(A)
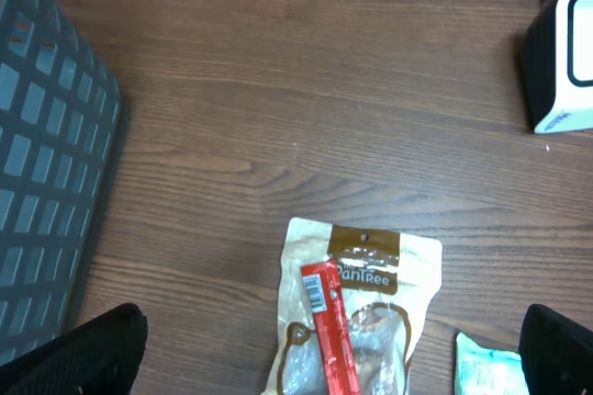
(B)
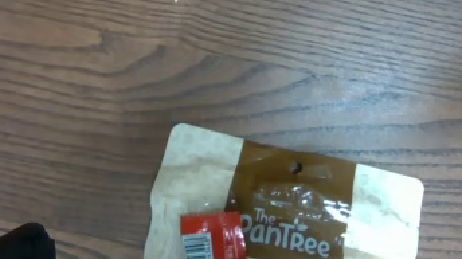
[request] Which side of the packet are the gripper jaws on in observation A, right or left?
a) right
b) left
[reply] b)
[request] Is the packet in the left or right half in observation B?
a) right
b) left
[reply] a)
